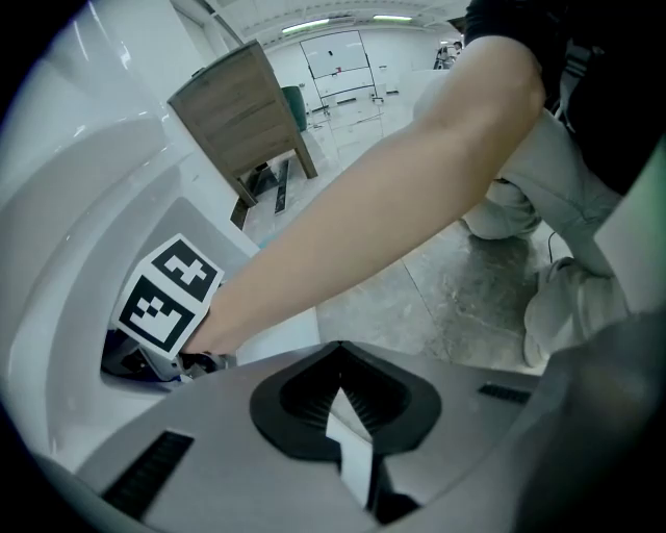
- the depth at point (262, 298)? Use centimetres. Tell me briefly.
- Along the camera's viewing axis, point (262, 298) is 11.3 cm out.
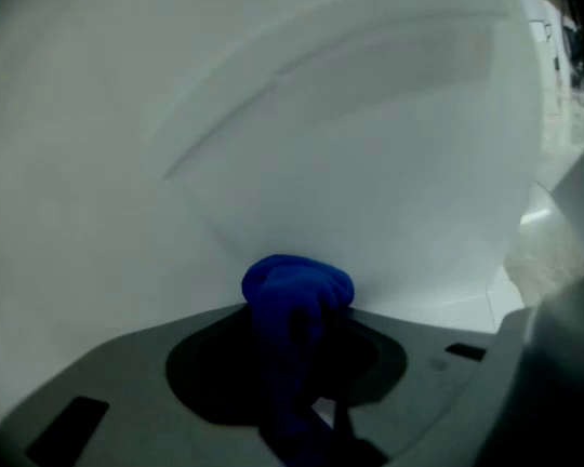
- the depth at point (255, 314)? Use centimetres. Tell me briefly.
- Along the camera's viewing axis, point (255, 314) is 8.3 cm out.
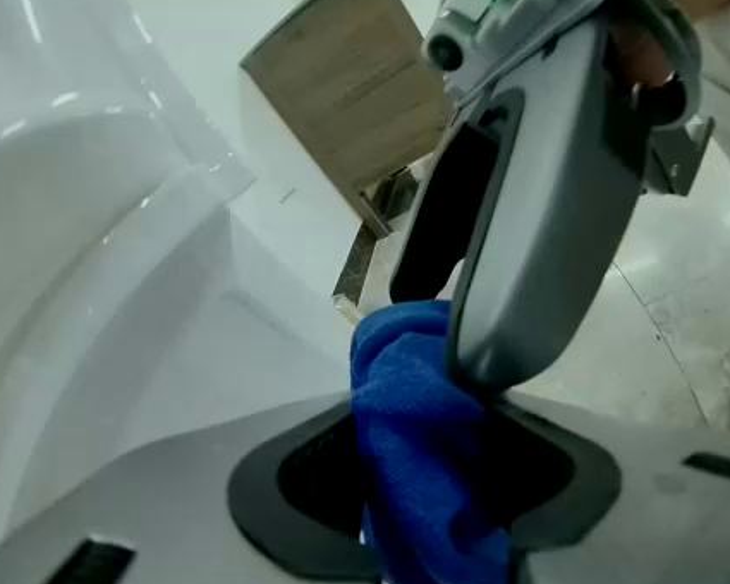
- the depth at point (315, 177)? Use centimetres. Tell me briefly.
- Along the camera's viewing axis, point (315, 177) is 76.1 cm out.
